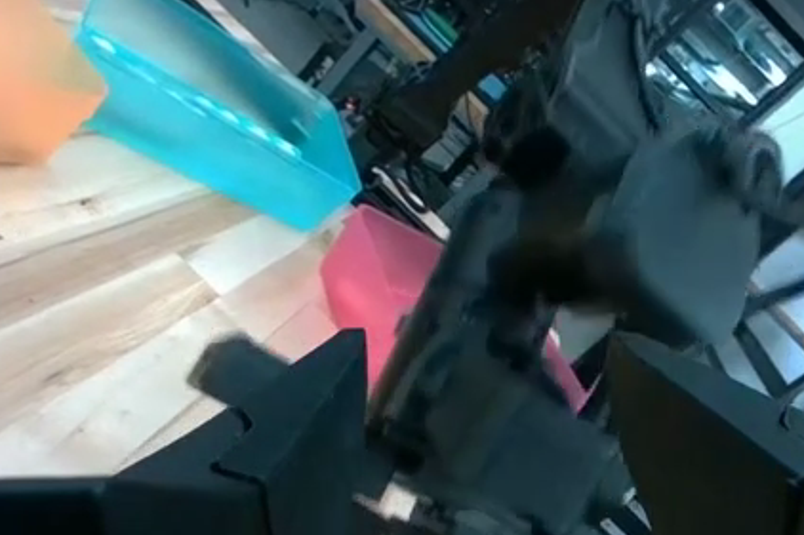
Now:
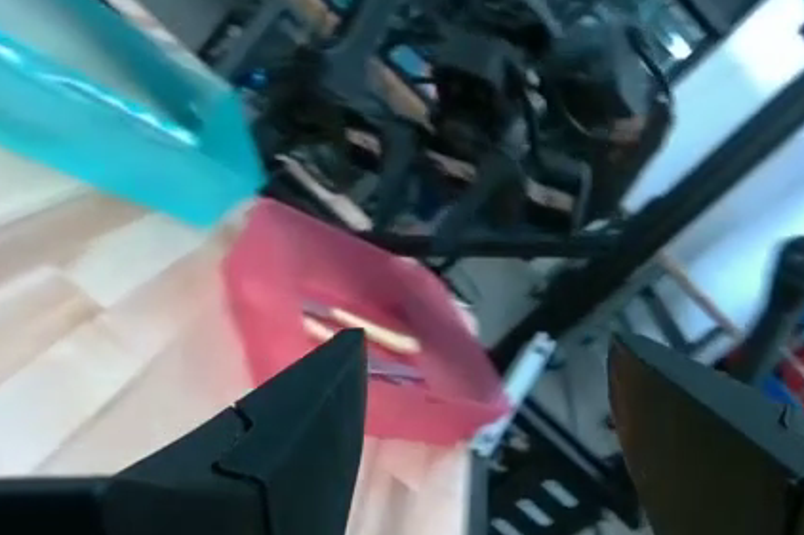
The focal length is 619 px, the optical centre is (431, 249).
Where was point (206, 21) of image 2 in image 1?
[302, 53]
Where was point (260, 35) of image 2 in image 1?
[351, 65]
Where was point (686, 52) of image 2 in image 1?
[782, 79]
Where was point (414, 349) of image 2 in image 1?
hidden
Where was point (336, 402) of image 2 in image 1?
on the gripper
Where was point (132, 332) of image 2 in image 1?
[242, 318]
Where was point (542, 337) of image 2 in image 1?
hidden
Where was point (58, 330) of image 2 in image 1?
[181, 310]
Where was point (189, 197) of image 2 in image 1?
[293, 201]
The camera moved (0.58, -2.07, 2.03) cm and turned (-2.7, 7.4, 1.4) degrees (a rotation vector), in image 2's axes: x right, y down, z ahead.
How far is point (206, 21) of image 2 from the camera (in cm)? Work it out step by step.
Same point in image 1: (302, 53)
Lens distortion: small
With the camera's turn undone = (302, 53) rotated by (2.7, -7.4, -1.4) degrees = (207, 17)
Shift in y = 17 − 21 = -4 px, too small to triangulate
Depth ≈ 346.6 cm
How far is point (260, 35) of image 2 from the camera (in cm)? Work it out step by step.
Same point in image 1: (351, 65)
Lens distortion: small
With the camera's turn undone = (351, 65) rotated by (2.7, -7.4, -1.4) degrees = (261, 31)
Shift in y = 31 − 35 = -4 px, too small to triangulate
Depth ≈ 189.4 cm
